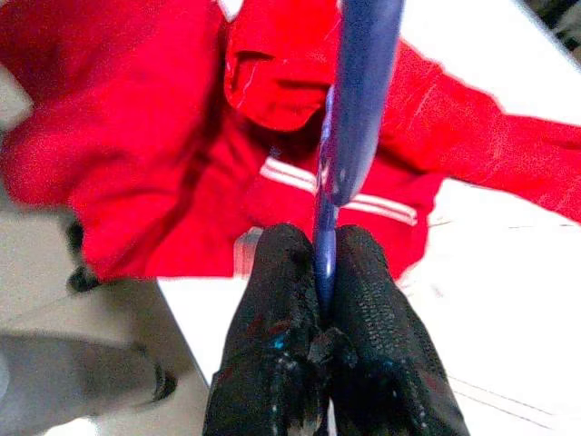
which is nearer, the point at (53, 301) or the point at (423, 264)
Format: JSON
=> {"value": "point at (423, 264)"}
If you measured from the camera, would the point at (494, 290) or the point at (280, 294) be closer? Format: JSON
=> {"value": "point at (280, 294)"}
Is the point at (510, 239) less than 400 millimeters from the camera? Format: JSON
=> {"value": true}
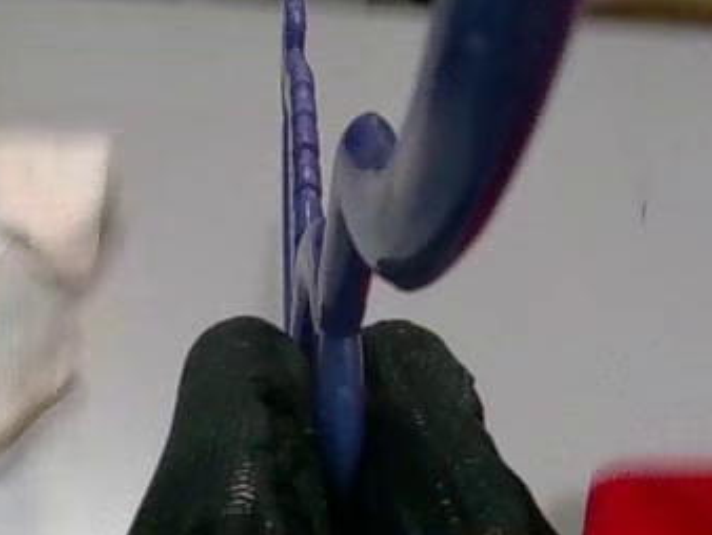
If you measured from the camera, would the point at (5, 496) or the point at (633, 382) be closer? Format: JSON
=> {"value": "point at (5, 496)"}
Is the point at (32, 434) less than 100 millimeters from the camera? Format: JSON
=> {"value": false}
